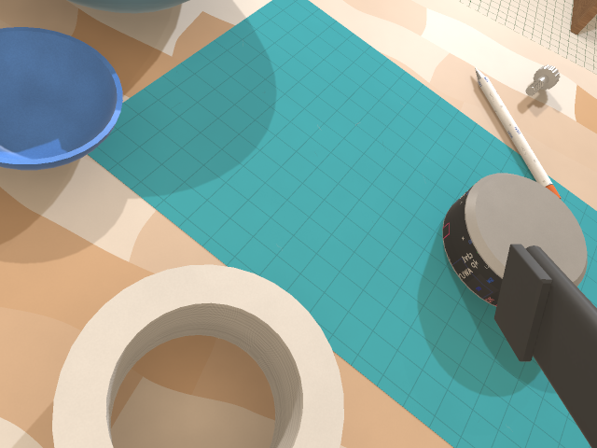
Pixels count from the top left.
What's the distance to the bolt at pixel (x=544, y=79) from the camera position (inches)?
17 inches

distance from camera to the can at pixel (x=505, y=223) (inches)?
12 inches

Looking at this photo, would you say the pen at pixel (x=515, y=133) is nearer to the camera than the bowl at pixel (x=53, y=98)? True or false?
False

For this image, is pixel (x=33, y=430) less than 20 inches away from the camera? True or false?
True

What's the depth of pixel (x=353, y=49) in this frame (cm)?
39 centimetres

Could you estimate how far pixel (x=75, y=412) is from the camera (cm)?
18 centimetres

